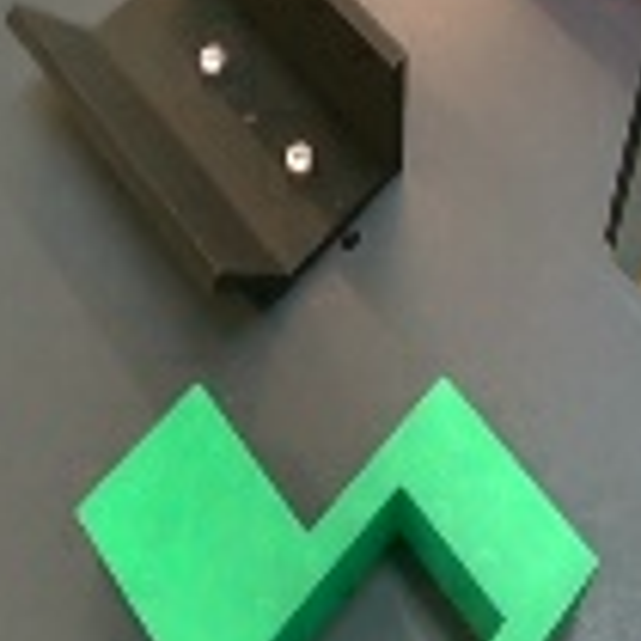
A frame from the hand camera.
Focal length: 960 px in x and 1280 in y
1. the depth at the fixture near (x=241, y=106)? Measure in cm. Reply in plain English.
The depth at the fixture near (x=241, y=106) is 36.4 cm.
2. Let me know the depth of the point at (x=399, y=149). Measure in cm. Reply in plain English.
By my estimate, the point at (x=399, y=149) is 34.3 cm from the camera.
3. What's farther from the viewpoint: the point at (x=485, y=112) or the point at (x=363, y=485)? Reply in plain English.
Between the point at (x=485, y=112) and the point at (x=363, y=485), the object deeper in the scene is the point at (x=485, y=112).
